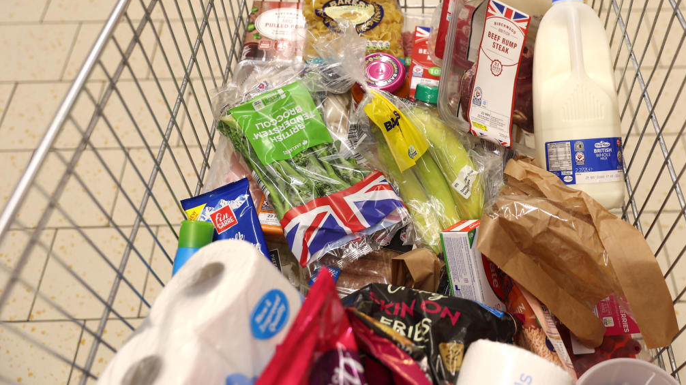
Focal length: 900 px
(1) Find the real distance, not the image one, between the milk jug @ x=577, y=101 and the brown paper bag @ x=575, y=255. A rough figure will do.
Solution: 19 cm
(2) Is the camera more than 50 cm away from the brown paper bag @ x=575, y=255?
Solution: Yes
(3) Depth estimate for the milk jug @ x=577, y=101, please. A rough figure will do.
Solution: 104 cm
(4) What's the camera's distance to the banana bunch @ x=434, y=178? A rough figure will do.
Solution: 108 cm
